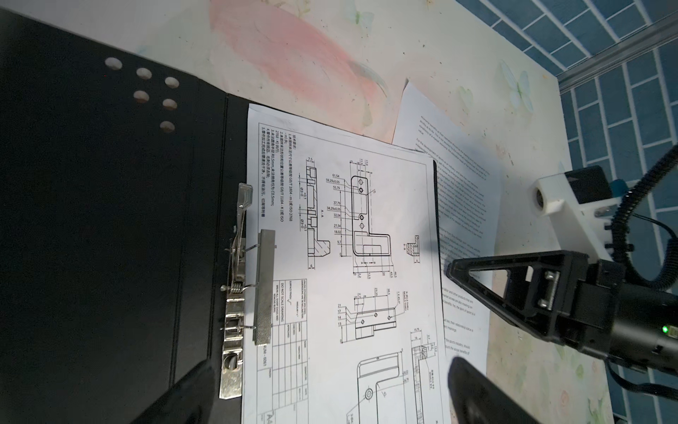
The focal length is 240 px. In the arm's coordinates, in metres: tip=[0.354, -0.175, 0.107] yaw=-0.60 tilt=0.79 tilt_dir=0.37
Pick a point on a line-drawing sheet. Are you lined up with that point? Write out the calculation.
Line-drawing sheet: pixel (349, 220)
Spot straight below the gripper: (266, 325)
Offset right in the picture ~ 0.074 m
Offset up in the picture ~ 0.079 m
Picture right, in the arm's axes = (cos(yaw), sin(yaw)) = (cos(-0.60), sin(-0.60)) = (0.825, -0.565)
Picture up, in the arm's axes = (-sin(yaw), cos(yaw)) = (0.565, 0.825)
Move = offset right * picture right + offset up * picture up = 0.074 * (0.825, -0.565) + 0.079 * (0.565, 0.825) = (0.106, 0.023) m
Target = tip + move = (0.354, -0.175) + (0.106, 0.023) = (0.460, -0.152) m
Length of the move = sqrt(0.106**2 + 0.023**2) = 0.108 m
Lined up (within 0.02 m)? 0.108 >= 0.02, so no
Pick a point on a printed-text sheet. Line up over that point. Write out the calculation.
Printed-text sheet: pixel (466, 205)
Spot straight below the gripper: (266, 325)
Offset right in the picture ~ 0.270 m
Offset up in the picture ~ 0.117 m
Picture right, in the arm's axes = (cos(yaw), sin(yaw)) = (cos(-0.60), sin(-0.60)) = (0.825, -0.565)
Picture up, in the arm's axes = (-sin(yaw), cos(yaw)) = (0.565, 0.825)
Move = offset right * picture right + offset up * picture up = 0.270 * (0.825, -0.565) + 0.117 * (0.565, 0.825) = (0.289, -0.056) m
Target = tip + move = (0.354, -0.175) + (0.289, -0.056) = (0.643, -0.231) m
Length of the move = sqrt(0.289**2 + (-0.056)**2) = 0.294 m
Lined up before moving (within 0.02 m)? 0.294 >= 0.02, so no
